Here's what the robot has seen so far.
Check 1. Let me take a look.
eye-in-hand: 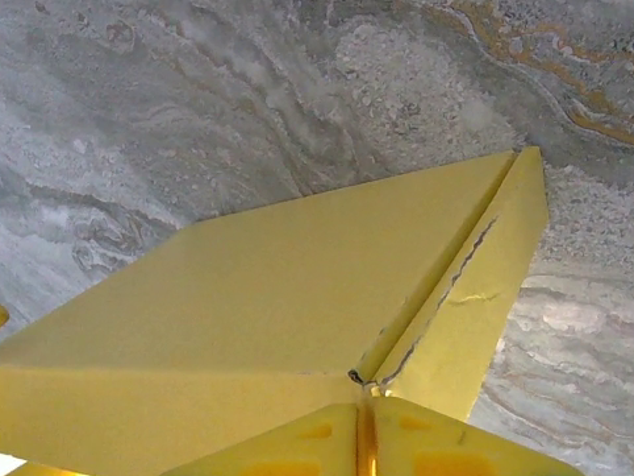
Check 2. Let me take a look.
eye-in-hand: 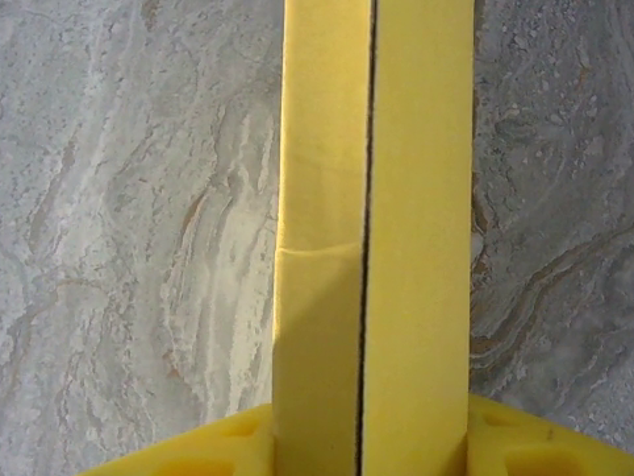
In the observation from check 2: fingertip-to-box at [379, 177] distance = 1.9 in
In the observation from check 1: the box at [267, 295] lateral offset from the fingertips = 1.1 in to the left
